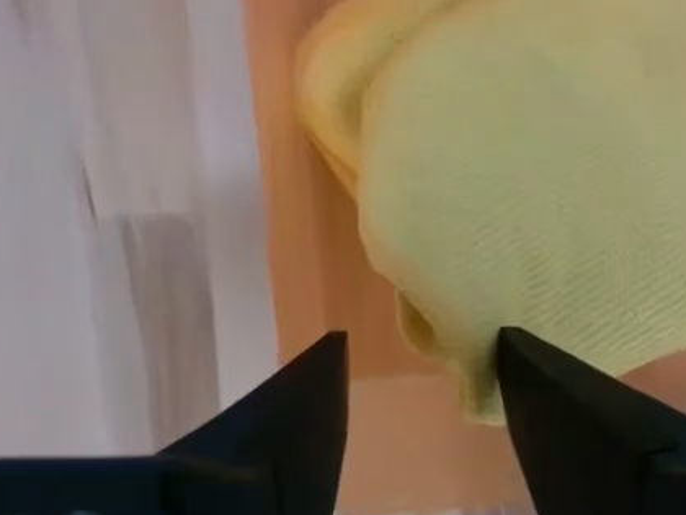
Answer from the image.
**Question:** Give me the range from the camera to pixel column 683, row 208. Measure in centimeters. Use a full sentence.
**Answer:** The z-distance from the camera to pixel column 683, row 208 is 12.8 cm.

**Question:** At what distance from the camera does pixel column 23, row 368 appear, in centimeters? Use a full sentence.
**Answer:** Measured from the camera, pixel column 23, row 368 is 20.2 cm away.

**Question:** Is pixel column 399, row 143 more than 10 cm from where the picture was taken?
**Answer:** yes

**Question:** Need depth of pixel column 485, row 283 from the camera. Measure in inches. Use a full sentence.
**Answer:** From the lens, pixel column 485, row 283 is about 4.7 in away.

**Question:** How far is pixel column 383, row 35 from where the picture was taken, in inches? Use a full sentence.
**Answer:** The camera is separated from pixel column 383, row 35 by 5.9 in.

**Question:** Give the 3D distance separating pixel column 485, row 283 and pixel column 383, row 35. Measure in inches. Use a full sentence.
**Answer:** Between pixel column 485, row 283 and pixel column 383, row 35, the distance is 3.1 in.

